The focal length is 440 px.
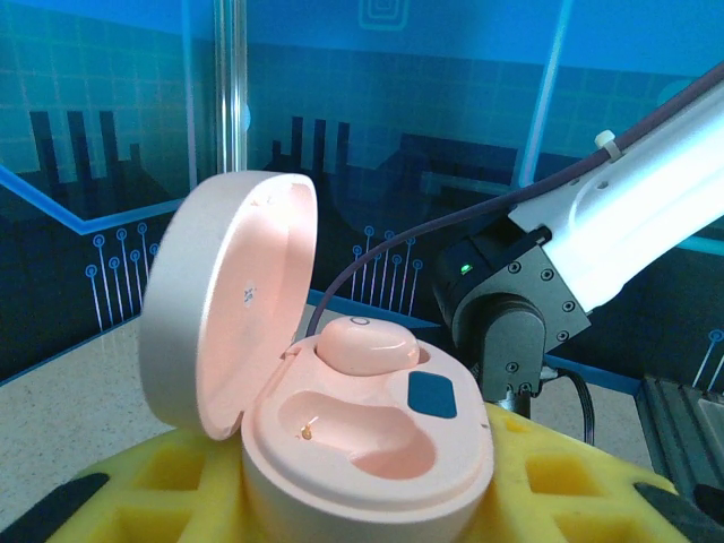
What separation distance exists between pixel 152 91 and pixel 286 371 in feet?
2.23

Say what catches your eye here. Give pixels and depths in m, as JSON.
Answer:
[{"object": "open charging case", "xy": [373, 454], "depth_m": 0.064}]

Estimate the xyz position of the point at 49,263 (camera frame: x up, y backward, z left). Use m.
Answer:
(0.010, -0.550, 0.395)

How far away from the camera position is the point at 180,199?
727mm

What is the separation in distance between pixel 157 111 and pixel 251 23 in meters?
0.22

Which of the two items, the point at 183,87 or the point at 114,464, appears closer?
the point at 114,464

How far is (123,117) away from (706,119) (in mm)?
642

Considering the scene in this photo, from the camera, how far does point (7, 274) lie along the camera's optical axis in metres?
0.51

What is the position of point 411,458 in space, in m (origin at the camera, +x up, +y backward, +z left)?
(-0.027, -0.062, -0.007)

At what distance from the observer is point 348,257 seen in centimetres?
78.0

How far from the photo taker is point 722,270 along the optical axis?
0.56 m

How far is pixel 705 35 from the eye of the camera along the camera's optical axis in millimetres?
505

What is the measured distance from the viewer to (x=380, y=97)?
67.0 centimetres

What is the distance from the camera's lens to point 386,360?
0.08 metres

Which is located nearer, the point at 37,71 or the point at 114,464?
the point at 114,464

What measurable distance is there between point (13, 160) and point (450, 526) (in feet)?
2.00

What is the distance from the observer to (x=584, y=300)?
22.3cm

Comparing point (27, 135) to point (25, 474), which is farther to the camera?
point (27, 135)
